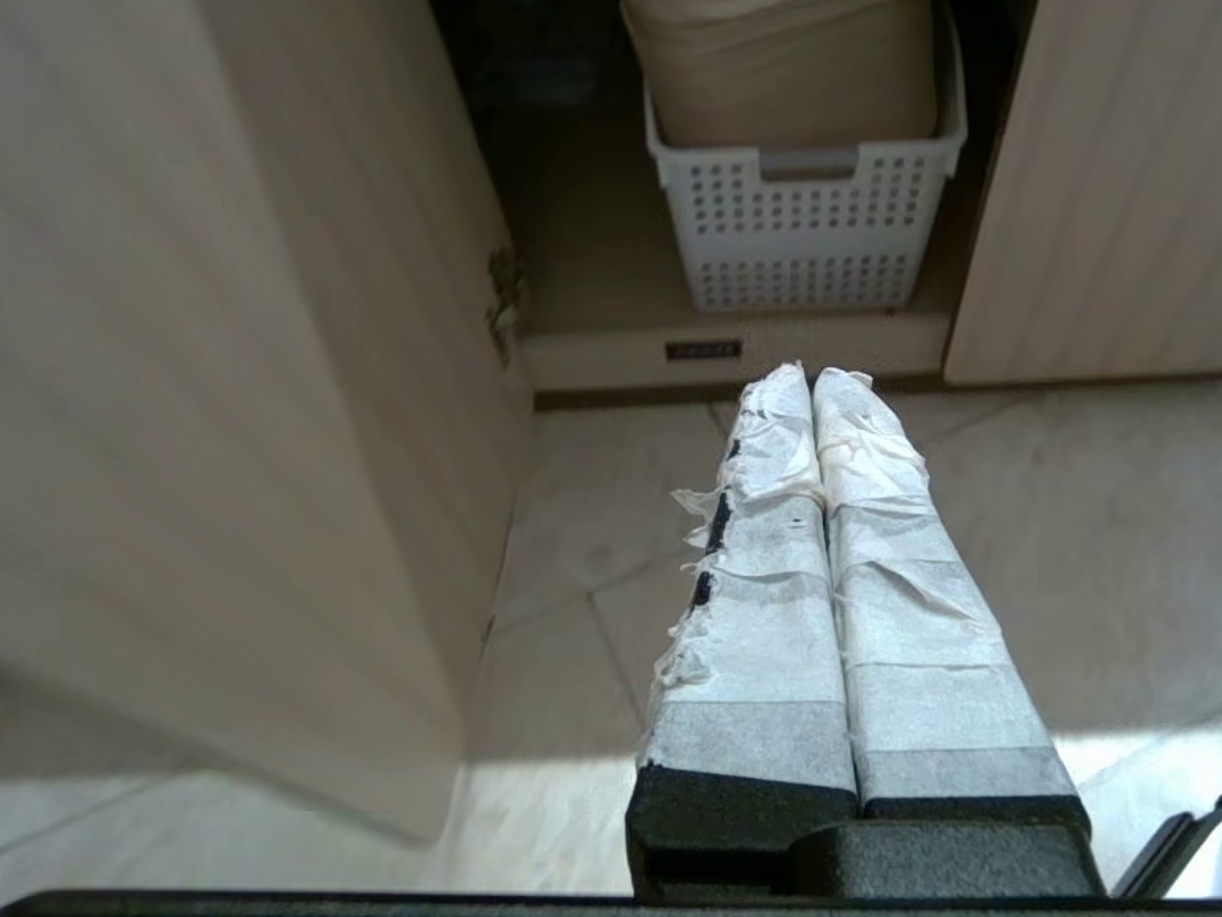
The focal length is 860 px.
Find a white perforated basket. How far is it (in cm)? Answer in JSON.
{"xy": [798, 221], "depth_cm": 73.7}
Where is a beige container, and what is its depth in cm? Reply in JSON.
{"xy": [781, 46], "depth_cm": 63.0}
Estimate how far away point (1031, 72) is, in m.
0.54
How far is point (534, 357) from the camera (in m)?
0.81
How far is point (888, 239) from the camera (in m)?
0.76
